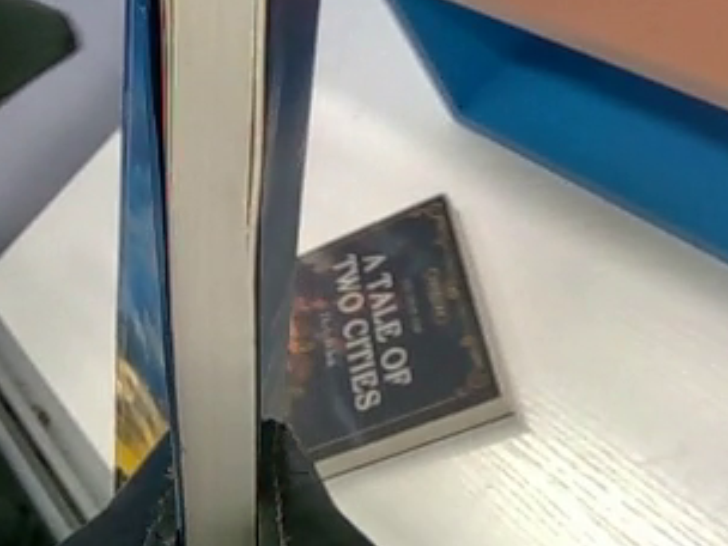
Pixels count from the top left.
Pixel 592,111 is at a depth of 56 cm.
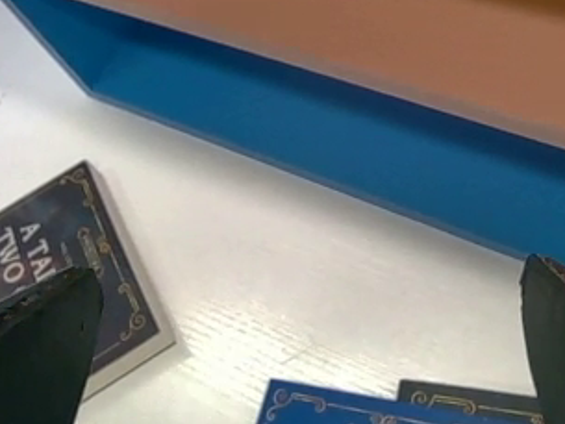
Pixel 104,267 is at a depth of 45 cm.
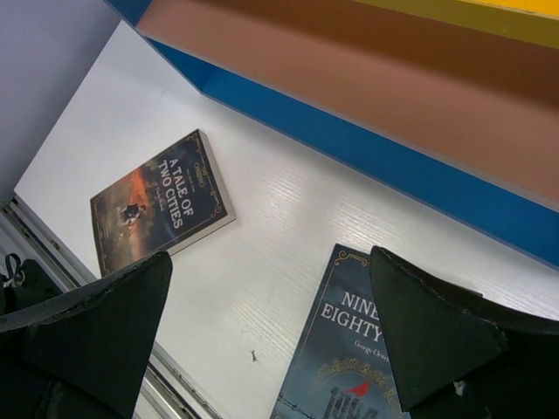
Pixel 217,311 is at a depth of 42 cm.
